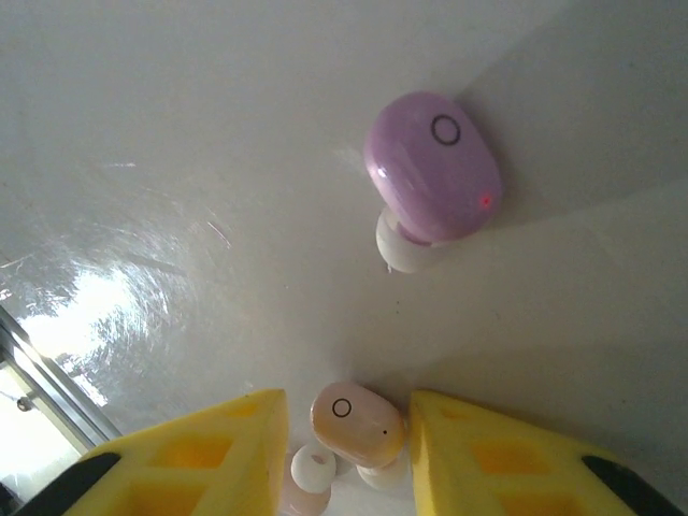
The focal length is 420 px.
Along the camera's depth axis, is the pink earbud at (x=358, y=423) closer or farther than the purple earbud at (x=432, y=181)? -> Farther.
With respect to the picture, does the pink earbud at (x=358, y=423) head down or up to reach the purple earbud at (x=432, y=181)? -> Up.
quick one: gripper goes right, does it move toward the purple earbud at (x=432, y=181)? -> Yes.
